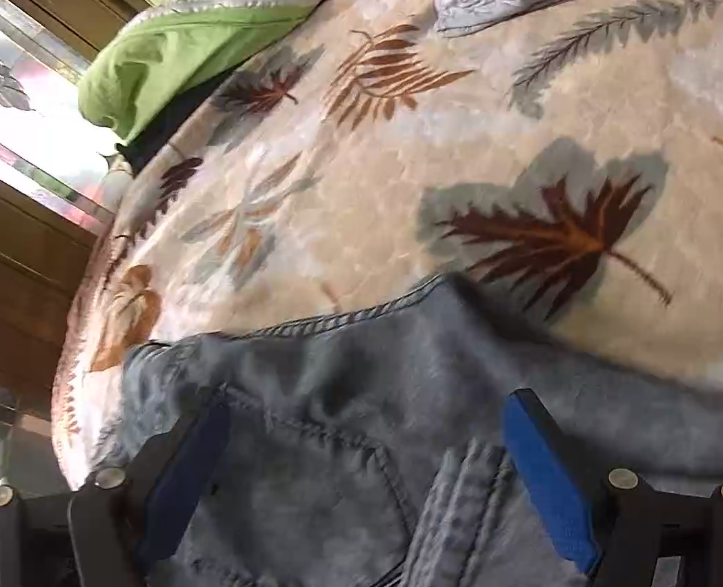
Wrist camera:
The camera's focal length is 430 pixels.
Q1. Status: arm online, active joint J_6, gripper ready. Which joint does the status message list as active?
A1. J_6

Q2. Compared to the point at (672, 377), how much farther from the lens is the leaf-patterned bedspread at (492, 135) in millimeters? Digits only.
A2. 110

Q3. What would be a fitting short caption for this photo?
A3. Gripper reaching for grey jeans

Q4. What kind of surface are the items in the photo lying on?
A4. A leaf-patterned fabric cover

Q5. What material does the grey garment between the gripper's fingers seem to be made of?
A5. Denim

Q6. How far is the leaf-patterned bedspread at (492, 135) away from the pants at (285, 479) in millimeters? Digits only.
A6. 245

